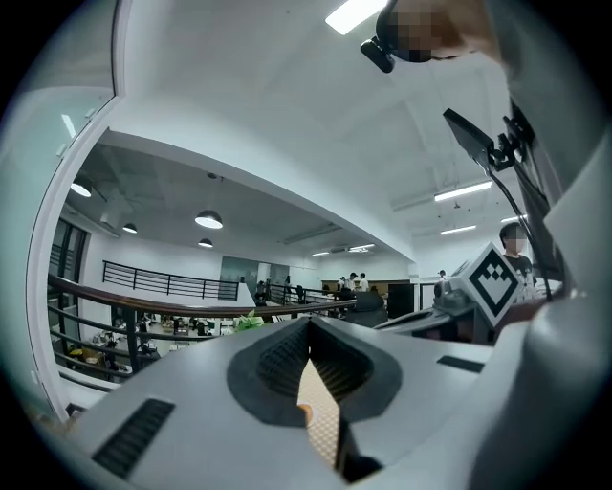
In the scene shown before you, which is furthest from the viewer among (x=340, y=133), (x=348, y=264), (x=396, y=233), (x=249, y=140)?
(x=348, y=264)

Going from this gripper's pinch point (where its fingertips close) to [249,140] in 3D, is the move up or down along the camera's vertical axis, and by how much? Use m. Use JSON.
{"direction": "up", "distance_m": 1.153}

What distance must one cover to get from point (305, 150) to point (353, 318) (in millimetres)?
2077

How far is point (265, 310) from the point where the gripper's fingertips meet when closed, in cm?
125.6

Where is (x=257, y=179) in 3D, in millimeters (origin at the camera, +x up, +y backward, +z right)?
(630, -1274, -460)

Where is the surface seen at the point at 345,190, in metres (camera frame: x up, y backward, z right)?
(0.894, -2.246, 0.660)

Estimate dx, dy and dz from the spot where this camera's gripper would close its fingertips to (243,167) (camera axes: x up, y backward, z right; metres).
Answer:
(0.756, -1.050, -0.575)

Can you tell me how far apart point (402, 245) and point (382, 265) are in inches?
89.29

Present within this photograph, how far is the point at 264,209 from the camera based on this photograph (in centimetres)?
449.4

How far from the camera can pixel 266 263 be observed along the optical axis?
280.62 inches

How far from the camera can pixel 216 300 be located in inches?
218.83

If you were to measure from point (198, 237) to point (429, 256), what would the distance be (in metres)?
9.548

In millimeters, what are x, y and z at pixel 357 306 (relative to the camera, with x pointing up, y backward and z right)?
(-511, -1100, 426)

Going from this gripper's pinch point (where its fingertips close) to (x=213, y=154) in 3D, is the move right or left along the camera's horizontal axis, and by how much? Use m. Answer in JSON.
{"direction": "left", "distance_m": 0.797}

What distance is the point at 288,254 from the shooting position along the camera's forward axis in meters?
7.181

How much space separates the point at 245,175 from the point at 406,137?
289.4 centimetres

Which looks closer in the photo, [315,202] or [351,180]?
[315,202]

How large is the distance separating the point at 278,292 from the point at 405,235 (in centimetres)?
583.3

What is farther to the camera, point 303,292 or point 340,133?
point 303,292

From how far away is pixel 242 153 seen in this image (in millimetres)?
1179

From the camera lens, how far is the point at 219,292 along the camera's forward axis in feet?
18.793

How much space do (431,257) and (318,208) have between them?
574.2 cm

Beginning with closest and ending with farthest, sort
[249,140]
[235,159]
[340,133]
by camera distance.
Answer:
[235,159], [249,140], [340,133]

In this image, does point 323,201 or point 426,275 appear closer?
point 323,201

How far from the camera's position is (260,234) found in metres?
6.702

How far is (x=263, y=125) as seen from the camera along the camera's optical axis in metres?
1.412

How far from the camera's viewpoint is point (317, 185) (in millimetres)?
1793
